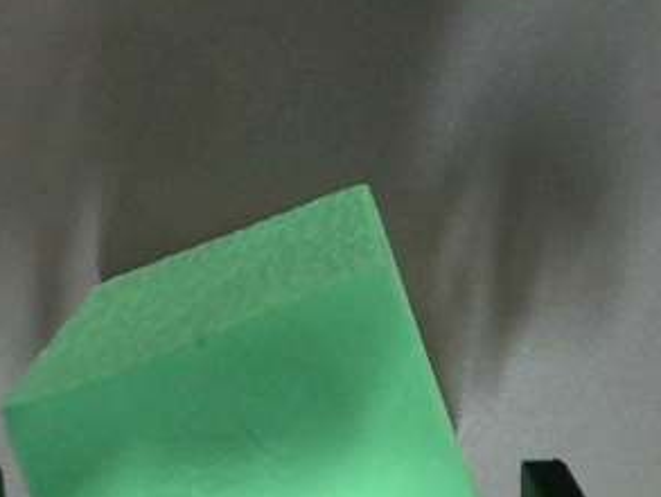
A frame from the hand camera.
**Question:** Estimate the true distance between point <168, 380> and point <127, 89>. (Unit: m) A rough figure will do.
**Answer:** 0.07 metres.

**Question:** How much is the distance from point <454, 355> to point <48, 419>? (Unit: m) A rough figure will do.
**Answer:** 0.09 metres.

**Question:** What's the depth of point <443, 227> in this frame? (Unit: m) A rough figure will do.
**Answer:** 0.18 metres.

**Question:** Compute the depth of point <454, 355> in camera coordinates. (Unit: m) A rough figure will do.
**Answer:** 0.18 metres.

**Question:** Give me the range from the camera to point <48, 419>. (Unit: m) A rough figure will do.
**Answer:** 0.12 metres.

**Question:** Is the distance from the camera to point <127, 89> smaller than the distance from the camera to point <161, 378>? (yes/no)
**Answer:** No.

